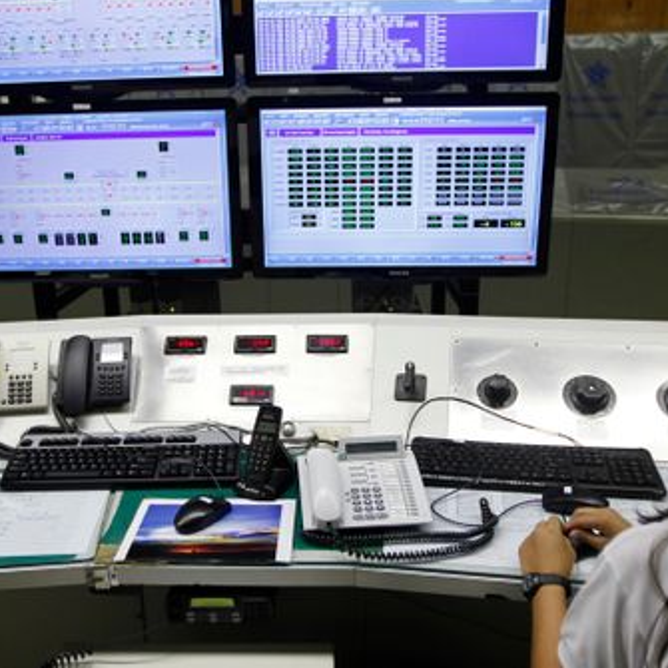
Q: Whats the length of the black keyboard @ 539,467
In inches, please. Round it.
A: 16 in.
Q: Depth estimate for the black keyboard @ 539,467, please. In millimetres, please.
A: 1369 mm.
